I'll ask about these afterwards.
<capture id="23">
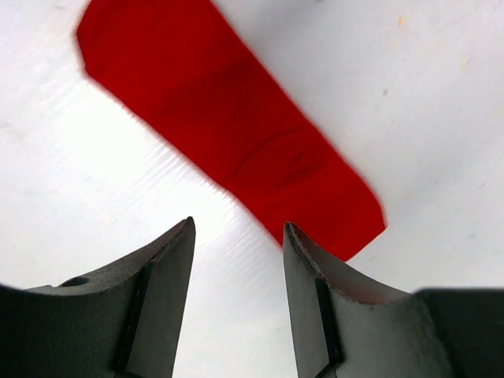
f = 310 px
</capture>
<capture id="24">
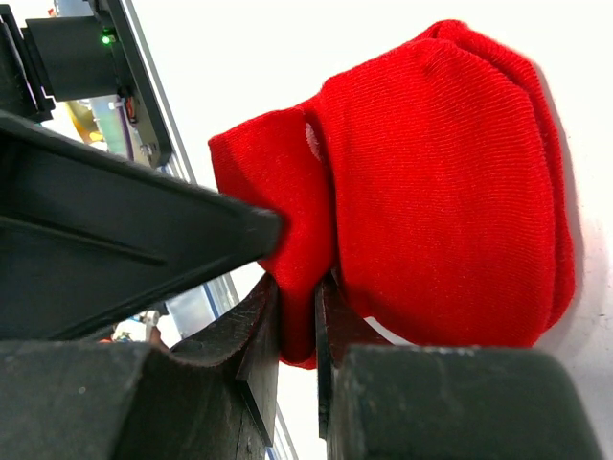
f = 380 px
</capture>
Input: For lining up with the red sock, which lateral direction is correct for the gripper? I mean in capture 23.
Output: Left
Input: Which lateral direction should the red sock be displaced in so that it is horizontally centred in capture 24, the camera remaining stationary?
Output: Left
